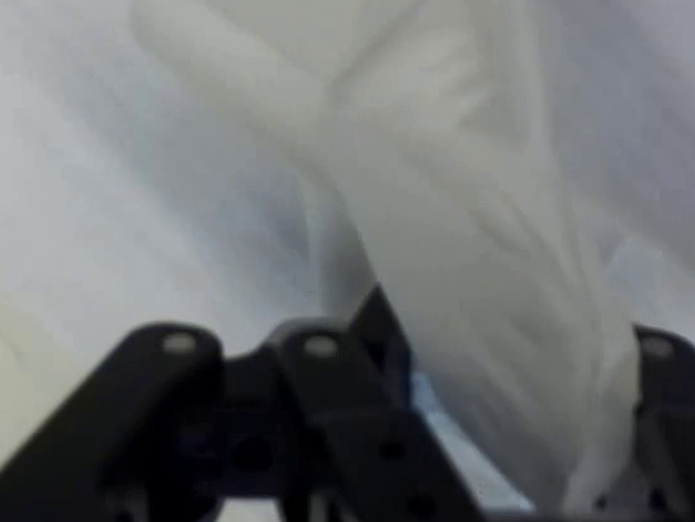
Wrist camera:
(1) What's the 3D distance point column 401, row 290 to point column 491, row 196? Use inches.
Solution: Straight line: 0.8 inches.
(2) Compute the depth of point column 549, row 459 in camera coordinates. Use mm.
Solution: It's 131 millimetres away.
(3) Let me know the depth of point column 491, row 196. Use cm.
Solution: About 13.6 centimetres.
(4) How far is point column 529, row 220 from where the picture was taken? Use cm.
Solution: Point column 529, row 220 sits about 13.6 centimetres away.
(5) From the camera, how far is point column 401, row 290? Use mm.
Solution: Point column 401, row 290 sits about 142 millimetres away.
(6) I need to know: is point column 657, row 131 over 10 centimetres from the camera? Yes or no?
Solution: Yes
